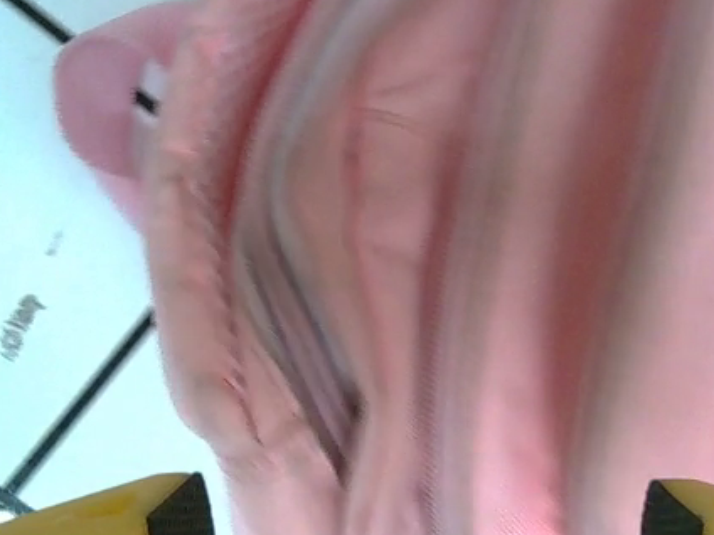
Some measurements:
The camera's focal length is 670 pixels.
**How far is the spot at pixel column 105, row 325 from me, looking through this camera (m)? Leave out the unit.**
0.178

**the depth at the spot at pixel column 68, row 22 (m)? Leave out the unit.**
0.180

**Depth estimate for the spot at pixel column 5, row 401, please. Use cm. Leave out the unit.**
17.6

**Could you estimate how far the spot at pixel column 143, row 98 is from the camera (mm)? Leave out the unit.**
176

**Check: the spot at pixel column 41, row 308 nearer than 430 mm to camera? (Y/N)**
Y

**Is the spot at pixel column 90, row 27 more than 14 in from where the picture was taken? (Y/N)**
N

